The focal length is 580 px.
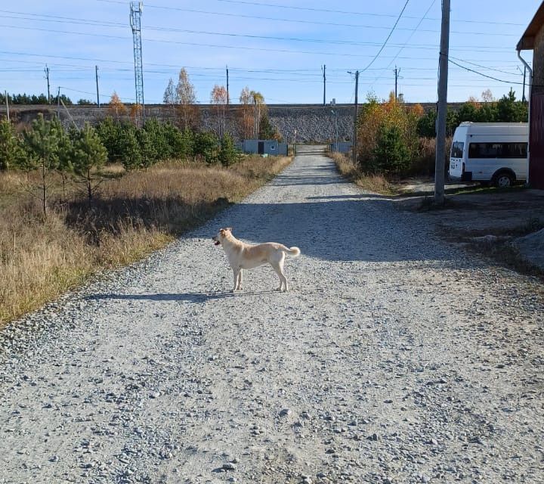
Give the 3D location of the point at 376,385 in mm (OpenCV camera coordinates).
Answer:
(853, 1168, 4750)

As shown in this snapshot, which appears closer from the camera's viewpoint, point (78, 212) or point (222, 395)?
point (222, 395)

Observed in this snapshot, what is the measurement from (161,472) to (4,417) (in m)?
1.48

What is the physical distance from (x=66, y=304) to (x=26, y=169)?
31.3m

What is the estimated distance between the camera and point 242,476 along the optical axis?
3434 millimetres

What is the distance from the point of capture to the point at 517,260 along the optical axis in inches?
389

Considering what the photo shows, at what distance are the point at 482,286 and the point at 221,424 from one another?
17.2 ft

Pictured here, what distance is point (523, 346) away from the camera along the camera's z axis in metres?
5.62

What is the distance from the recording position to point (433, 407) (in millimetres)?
4312

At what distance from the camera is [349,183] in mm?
34188

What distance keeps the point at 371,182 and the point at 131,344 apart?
88.8 ft

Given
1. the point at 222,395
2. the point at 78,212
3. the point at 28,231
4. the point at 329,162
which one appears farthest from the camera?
the point at 329,162

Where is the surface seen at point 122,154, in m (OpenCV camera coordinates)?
(-11.35, -6.64, 44.31)

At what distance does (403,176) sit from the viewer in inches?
1446

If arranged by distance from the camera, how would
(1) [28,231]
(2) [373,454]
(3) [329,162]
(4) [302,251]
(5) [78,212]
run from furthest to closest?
1. (3) [329,162]
2. (5) [78,212]
3. (1) [28,231]
4. (4) [302,251]
5. (2) [373,454]

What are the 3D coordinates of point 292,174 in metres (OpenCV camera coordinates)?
(1.62, -5.26, 45.28)

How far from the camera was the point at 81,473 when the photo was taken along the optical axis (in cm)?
348

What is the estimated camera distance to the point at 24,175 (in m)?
38.6

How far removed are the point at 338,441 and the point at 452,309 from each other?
366 centimetres

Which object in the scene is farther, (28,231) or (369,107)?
(369,107)

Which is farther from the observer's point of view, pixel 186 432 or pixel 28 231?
pixel 28 231

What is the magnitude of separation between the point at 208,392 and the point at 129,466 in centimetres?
117

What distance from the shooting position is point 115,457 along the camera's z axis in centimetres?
365
